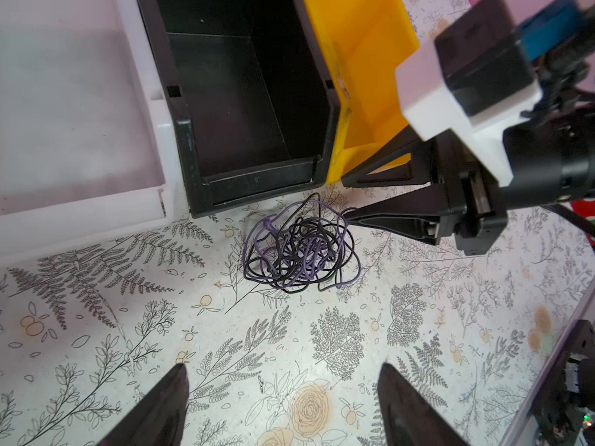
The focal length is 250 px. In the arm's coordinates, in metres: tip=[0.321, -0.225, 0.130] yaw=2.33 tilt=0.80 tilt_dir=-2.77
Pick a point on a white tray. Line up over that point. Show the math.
White tray: pixel (46, 115)
Spot straight below the gripper: (235, 335)
Offset right in the picture ~ -0.144 m
Offset up in the picture ~ 0.148 m
Picture right, in the arm's axes = (cos(yaw), sin(yaw)) = (cos(2.33), sin(2.33)) = (-0.688, 0.725)
Picture up, in the arm's axes = (-sin(yaw), cos(yaw)) = (-0.725, -0.688)
Move = offset right * picture right + offset up * picture up = -0.144 * (-0.688, 0.725) + 0.148 * (-0.725, -0.688) = (-0.008, -0.206) m
Goal = tip + move = (0.321, -0.225) + (-0.008, -0.206) = (0.313, -0.431) m
Length of the move = sqrt((-0.008)**2 + (-0.206)**2) = 0.206 m
Already lined up (within 0.02 m)? 0.206 >= 0.02, so no
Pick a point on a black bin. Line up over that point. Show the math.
Black bin: pixel (239, 96)
Spot straight below the gripper: (235, 335)
Offset right in the picture ~ -0.007 m
Offset up in the picture ~ 0.201 m
Picture right, in the arm's axes = (cos(yaw), sin(yaw)) = (cos(2.33), sin(2.33)) = (-0.688, 0.725)
Picture up, in the arm's axes = (-sin(yaw), cos(yaw)) = (-0.725, -0.688)
Move = offset right * picture right + offset up * picture up = -0.007 * (-0.688, 0.725) + 0.201 * (-0.725, -0.688) = (-0.141, -0.143) m
Goal = tip + move = (0.321, -0.225) + (-0.141, -0.143) = (0.180, -0.368) m
Length of the move = sqrt((-0.141)**2 + (-0.143)**2) = 0.201 m
Already lined up (within 0.02 m)? 0.201 >= 0.02, so no
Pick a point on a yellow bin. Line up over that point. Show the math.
Yellow bin: pixel (364, 77)
Spot straight below the gripper: (235, 335)
Offset right in the picture ~ 0.129 m
Offset up in the picture ~ 0.254 m
Picture right, in the arm's axes = (cos(yaw), sin(yaw)) = (cos(2.33), sin(2.33)) = (-0.688, 0.725)
Picture up, in the arm's axes = (-sin(yaw), cos(yaw)) = (-0.725, -0.688)
Move = offset right * picture right + offset up * picture up = 0.129 * (-0.688, 0.725) + 0.254 * (-0.725, -0.688) = (-0.273, -0.081) m
Goal = tip + move = (0.321, -0.225) + (-0.273, -0.081) = (0.048, -0.306) m
Length of the move = sqrt((-0.273)**2 + (-0.081)**2) = 0.285 m
Already lined up (within 0.02 m)? 0.285 >= 0.02, so no
